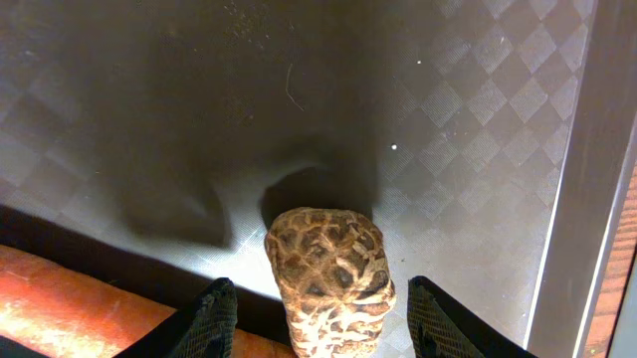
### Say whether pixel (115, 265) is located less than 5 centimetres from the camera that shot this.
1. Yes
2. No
2

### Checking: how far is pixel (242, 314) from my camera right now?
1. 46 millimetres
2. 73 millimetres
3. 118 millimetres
3

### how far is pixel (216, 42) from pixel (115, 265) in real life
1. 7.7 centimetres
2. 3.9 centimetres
1

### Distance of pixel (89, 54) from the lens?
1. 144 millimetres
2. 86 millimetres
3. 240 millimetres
2

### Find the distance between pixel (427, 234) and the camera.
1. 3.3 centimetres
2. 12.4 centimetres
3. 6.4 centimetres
2

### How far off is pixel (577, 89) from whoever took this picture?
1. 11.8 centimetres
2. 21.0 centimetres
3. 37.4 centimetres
1

